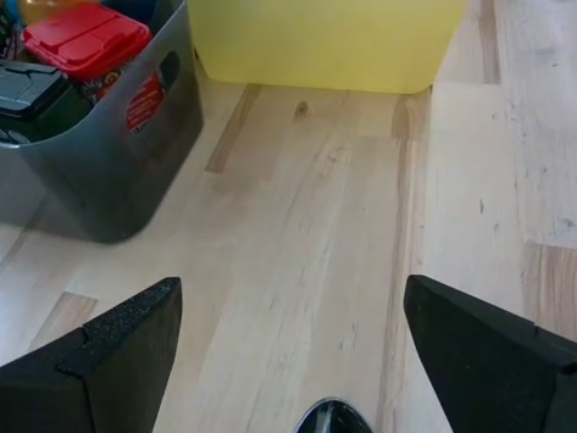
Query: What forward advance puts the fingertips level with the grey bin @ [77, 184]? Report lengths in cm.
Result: The axial distance from the jaws to the grey bin @ [77, 184] is 7.9 cm.
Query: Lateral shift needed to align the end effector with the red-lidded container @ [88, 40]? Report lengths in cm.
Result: The lateral move that lines the hand up with the red-lidded container @ [88, 40] is 9.2 cm to the left.
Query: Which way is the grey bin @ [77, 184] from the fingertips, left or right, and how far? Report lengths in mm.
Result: The sideways correction needed to align the end effector with the grey bin @ [77, 184] is 93 mm to the left.
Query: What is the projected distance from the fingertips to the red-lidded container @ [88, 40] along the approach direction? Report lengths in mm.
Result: The fingertips would come level with the red-lidded container @ [88, 40] after a forward move of 111 mm.
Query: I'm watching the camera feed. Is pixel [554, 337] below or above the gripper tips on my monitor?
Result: In the image, pixel [554, 337] is below the gripper tips.
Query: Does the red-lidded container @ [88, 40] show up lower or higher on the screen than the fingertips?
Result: In the image, the red-lidded container @ [88, 40] appears higher than the fingertips.
